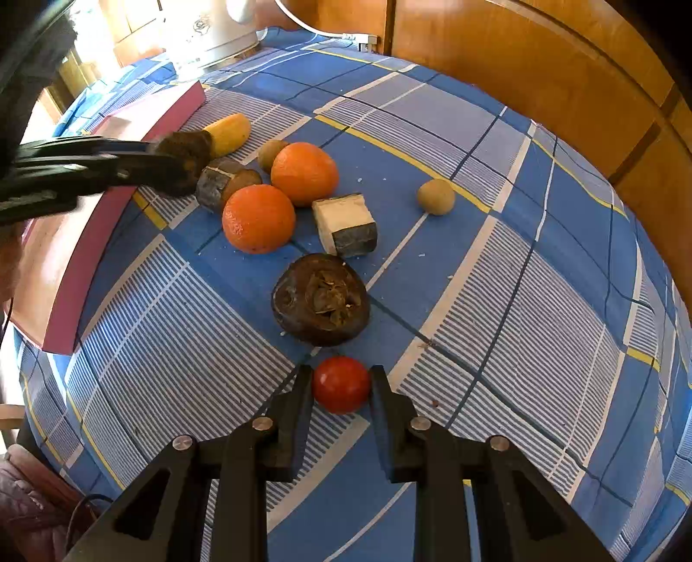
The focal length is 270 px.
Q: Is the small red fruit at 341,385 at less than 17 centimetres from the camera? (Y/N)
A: Y
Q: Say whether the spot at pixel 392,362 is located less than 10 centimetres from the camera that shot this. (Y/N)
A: N
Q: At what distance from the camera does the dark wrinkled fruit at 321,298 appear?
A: 11.8 centimetres
